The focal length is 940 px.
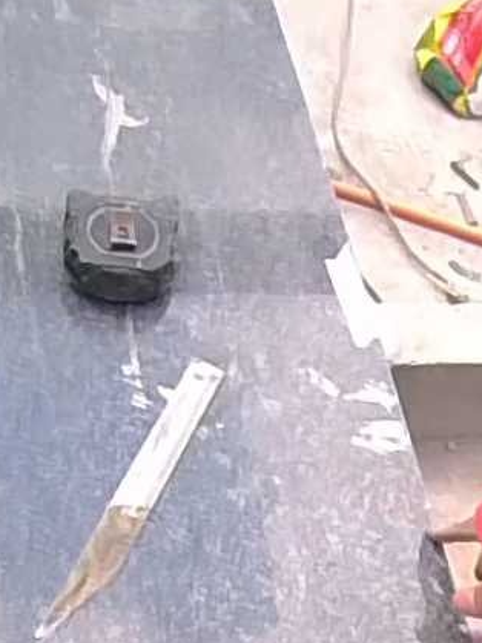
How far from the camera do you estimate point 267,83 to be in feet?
2.929

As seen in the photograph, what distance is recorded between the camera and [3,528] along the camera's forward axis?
57.7cm

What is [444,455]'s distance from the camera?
4.780 feet

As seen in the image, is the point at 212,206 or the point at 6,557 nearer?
the point at 6,557

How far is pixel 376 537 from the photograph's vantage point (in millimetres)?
627

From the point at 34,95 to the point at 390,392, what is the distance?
39.7cm

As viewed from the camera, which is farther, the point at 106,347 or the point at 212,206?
the point at 212,206

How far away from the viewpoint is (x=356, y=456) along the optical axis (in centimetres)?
66.2

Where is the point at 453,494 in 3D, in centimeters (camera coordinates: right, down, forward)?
(31.4, 25.8, 139.8)

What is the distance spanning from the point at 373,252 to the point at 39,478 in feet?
3.844

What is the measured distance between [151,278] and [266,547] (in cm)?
20.9

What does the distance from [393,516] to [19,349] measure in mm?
284

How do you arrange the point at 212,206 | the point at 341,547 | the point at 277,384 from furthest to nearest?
the point at 212,206, the point at 277,384, the point at 341,547

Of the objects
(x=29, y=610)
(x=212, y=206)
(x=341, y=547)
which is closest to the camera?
(x=29, y=610)

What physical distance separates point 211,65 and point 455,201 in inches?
40.17

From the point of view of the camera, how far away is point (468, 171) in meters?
1.900

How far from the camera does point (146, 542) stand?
588 millimetres

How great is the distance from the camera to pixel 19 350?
2.153ft

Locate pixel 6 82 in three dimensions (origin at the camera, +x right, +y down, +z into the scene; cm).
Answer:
(-20.2, -20.3, 83.0)

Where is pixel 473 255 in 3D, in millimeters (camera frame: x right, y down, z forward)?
(413, -113, 1745)

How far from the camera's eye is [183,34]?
914 millimetres

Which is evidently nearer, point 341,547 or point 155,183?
point 341,547

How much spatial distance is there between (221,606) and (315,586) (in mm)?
64
